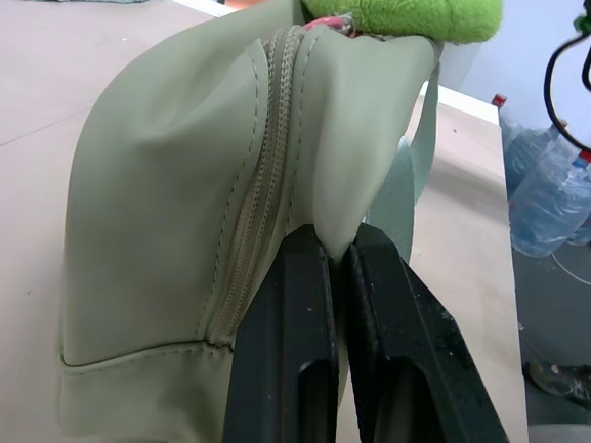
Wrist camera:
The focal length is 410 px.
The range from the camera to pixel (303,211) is 9 centimeters.
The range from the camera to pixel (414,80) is 10 centimeters.
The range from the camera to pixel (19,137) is 28 centimeters.
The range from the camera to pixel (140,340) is 11 centimeters.
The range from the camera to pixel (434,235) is 33 centimeters.
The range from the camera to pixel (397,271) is 7 centimeters.
